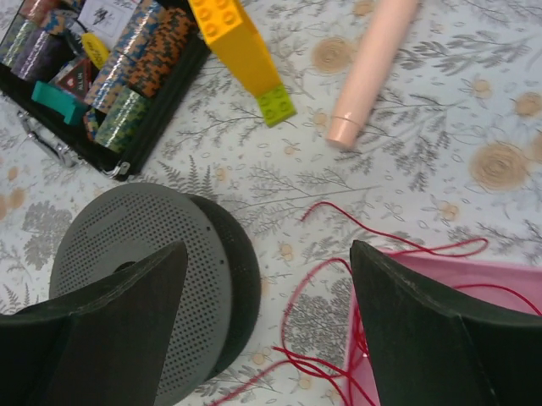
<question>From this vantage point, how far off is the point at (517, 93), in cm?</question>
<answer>26.9cm</answer>
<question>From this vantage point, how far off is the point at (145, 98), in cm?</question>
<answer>35.6cm</answer>
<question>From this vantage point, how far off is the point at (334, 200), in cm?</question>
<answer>30.9cm</answer>
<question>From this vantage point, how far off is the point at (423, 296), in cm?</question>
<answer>8.5cm</answer>
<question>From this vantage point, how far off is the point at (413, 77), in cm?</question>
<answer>29.9cm</answer>
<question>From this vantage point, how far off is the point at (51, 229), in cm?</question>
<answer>42.9cm</answer>
